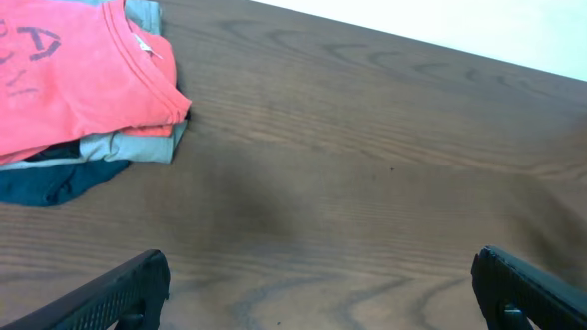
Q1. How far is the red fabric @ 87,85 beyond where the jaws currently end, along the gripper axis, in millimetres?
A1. 245

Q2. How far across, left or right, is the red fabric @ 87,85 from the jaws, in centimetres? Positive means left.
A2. 23.3

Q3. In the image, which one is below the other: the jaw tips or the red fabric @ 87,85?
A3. the jaw tips

